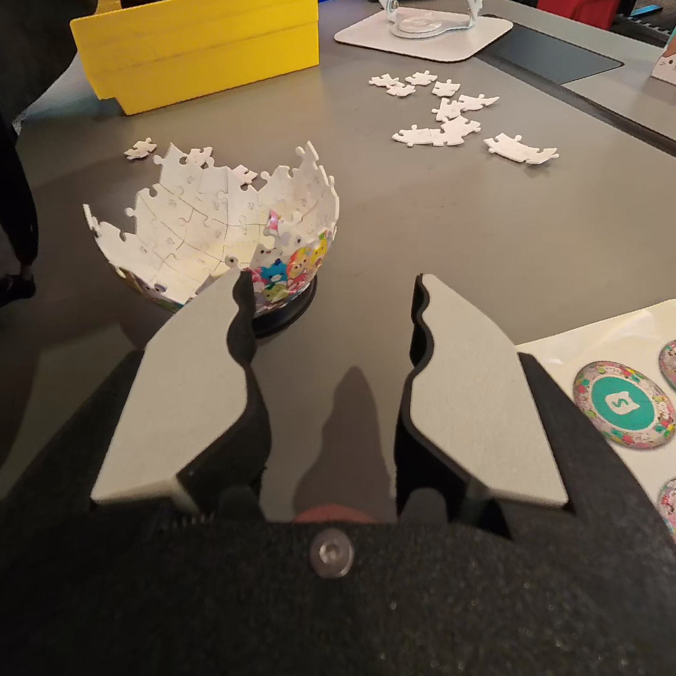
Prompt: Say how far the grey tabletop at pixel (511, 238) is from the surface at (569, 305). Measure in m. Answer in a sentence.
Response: I get 0.064 m.

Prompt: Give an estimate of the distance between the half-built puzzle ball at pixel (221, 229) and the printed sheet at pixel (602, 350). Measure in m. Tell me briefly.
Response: ~0.255 m

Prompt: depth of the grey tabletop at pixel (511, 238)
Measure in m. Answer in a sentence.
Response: The depth is 0.257 m.

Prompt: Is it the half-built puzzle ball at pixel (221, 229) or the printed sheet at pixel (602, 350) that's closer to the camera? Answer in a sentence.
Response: The printed sheet is closer.

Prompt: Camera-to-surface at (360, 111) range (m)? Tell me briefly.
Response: Depth: 0.384 m.

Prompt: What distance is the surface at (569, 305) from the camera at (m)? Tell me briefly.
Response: Roughly 0.222 m.

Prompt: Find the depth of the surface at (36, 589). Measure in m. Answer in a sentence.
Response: It's about 0.052 m away.

